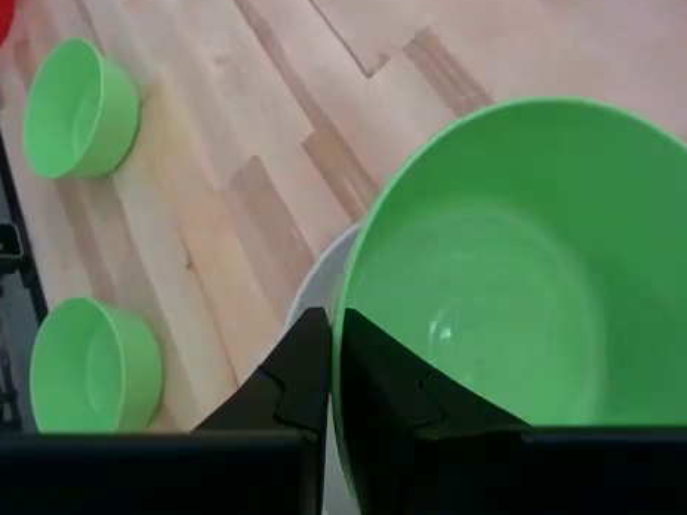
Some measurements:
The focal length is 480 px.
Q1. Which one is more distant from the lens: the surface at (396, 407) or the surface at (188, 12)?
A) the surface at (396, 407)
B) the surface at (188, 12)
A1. B) the surface at (188, 12)

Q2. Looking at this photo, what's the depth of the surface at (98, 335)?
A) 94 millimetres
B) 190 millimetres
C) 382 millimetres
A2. C) 382 millimetres

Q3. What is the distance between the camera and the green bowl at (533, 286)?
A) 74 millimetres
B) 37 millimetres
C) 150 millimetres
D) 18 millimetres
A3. C) 150 millimetres

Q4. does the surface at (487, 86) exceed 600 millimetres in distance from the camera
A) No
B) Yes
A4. A) No

